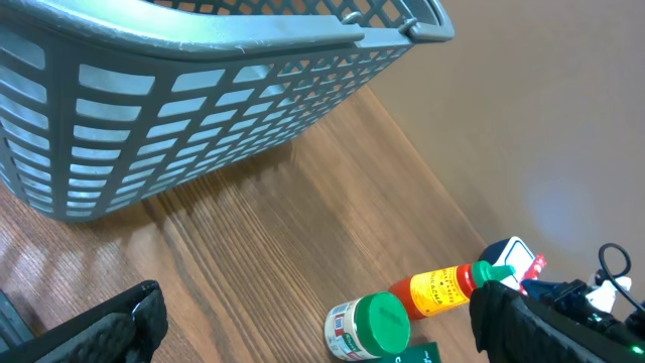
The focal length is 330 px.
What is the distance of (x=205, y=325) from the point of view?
1.060ft

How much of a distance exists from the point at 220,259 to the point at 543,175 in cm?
66.5

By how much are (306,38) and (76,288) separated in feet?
0.93

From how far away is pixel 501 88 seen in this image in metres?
0.66

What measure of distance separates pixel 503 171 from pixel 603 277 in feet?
0.87

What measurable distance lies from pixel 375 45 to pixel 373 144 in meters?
0.46

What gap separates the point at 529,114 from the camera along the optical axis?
654 millimetres

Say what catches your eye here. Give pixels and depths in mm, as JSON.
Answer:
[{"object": "jar", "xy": [368, 325], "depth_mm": 345}]

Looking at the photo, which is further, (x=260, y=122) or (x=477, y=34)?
(x=477, y=34)

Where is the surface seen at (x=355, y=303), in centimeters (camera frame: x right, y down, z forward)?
(3.6, 13.9, 37.6)

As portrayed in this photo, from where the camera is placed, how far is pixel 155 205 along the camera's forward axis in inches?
13.75

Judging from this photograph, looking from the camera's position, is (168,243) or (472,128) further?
(472,128)

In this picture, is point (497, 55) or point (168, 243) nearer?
point (168, 243)

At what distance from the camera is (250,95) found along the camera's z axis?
0.21m

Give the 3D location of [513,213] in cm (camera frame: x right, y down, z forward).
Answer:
(43.2, 7.0, 74.0)

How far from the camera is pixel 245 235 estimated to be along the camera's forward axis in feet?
1.31

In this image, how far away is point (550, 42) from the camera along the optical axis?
1.954 feet

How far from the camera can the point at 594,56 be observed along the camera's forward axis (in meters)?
0.57
